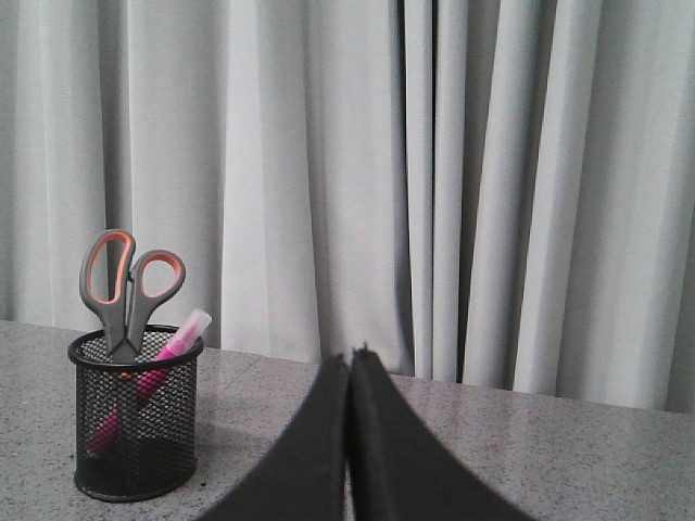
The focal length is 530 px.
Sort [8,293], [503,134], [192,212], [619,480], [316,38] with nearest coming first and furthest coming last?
[619,480]
[503,134]
[316,38]
[192,212]
[8,293]

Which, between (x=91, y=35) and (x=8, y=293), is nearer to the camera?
(x=91, y=35)

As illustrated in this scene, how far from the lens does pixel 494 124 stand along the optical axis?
59.7cm

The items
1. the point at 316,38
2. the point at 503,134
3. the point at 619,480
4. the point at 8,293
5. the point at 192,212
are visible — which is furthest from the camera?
the point at 8,293

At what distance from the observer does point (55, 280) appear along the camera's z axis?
73.2 centimetres

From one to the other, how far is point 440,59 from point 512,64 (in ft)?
0.254

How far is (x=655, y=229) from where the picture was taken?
57.3cm

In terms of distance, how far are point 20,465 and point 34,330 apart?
326 millimetres

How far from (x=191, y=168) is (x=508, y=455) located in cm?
48.4

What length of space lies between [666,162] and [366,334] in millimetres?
386

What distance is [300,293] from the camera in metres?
0.647

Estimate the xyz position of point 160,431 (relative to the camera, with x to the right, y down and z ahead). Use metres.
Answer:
(-0.132, 0.125, 0.369)

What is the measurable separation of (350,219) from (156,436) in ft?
1.175

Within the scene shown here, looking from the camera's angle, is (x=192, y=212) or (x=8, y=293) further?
(x=8, y=293)

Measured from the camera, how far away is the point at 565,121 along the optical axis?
1.875 feet

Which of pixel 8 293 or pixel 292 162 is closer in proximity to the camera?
pixel 292 162

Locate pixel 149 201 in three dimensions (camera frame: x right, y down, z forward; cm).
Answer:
(-25.6, -6.1, 67.5)

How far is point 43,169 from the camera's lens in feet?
2.423

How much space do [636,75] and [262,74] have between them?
40.9 centimetres

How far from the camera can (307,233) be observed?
0.645m

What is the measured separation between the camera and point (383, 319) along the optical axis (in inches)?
26.05

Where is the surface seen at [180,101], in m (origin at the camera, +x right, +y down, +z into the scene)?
(-0.209, -0.181, 0.655)

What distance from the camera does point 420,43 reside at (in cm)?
59.2
